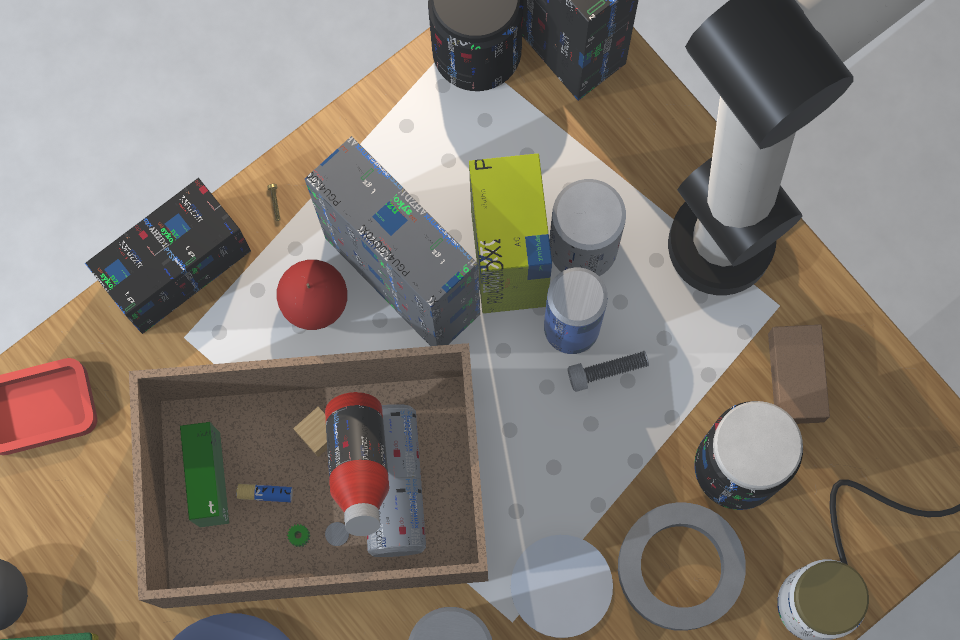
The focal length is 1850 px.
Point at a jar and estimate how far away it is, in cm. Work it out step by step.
Position in the image: (748, 455)
Edges: (715, 422), (781, 488)
Size in pixels = √((781 - 715)² + (488 - 422)²) = 93 px
Physical size ≈ 8.0 cm
Distance from the camera = focal length · physical size / size in pixels = 1850 · 8.0 / 93 = 159.1 cm
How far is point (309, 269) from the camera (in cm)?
170.4
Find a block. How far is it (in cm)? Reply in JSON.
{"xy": [313, 431], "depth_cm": 169.6}
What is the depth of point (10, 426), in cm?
173.0
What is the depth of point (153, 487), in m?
1.66
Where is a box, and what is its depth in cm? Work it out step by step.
Position in the image: (510, 232)
Edges: (474, 237), (547, 229)
Size in pixels = √((547 - 474)² + (237 - 229)²) = 73 px
Physical size ≈ 6.4 cm
Distance from the camera = focal length · physical size / size in pixels = 1850 · 6.4 / 73 = 162.2 cm
